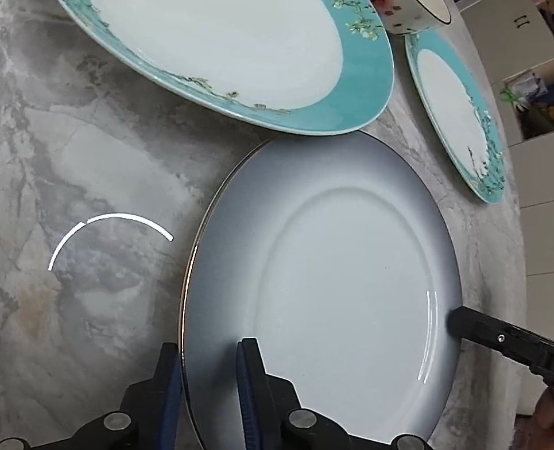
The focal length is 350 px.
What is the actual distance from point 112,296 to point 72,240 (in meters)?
0.025

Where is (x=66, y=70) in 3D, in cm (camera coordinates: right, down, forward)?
(-8.5, -6.9, 12.1)

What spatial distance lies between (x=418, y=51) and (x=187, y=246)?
29.6 centimetres

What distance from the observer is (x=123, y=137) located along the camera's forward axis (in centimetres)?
13.1

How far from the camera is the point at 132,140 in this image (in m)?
0.133

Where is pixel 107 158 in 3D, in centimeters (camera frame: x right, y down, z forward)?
(-6.5, -2.7, 12.5)

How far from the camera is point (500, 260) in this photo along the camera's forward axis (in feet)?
1.064

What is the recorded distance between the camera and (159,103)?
0.470 ft

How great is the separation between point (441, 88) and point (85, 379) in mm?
368

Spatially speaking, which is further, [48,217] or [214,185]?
[214,185]

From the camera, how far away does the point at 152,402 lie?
79 millimetres

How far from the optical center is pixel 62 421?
0.095 metres

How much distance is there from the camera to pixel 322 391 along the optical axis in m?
0.154

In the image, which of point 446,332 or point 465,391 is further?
point 465,391

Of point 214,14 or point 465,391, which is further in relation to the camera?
point 465,391

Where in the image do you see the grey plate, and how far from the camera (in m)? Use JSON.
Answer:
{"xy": [336, 307], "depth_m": 0.166}

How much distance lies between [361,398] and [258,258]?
0.097 m

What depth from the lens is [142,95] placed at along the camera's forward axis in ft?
0.456
